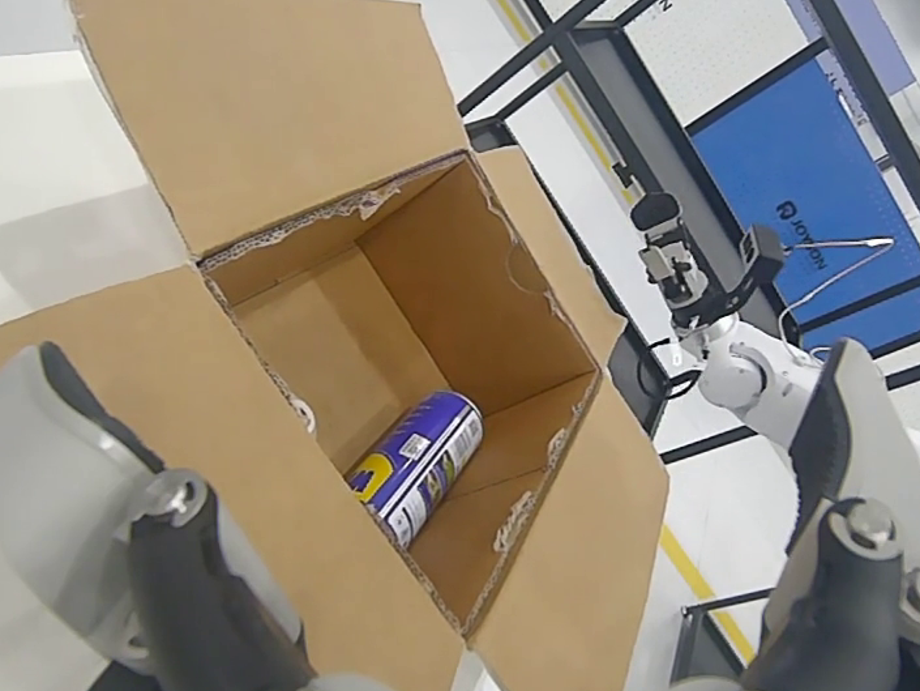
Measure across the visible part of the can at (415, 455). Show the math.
Actual span: about 6.3 cm
Edges: (390, 431), (450, 488)
Span in pixels = sqrt((450 - 390)^2 + (488 - 431)^2) = 83 px
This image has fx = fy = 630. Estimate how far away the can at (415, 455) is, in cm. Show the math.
Distance = focal length * actual span / span in pixels = 630 * 6.3 / 83 = 47.8 cm
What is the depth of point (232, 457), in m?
0.246
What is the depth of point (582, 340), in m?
0.564
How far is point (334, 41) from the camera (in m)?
0.391
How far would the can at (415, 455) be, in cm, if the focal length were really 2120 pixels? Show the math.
Distance = focal length * actual span / span in pixels = 2120 * 6.3 / 83 = 160.9 cm
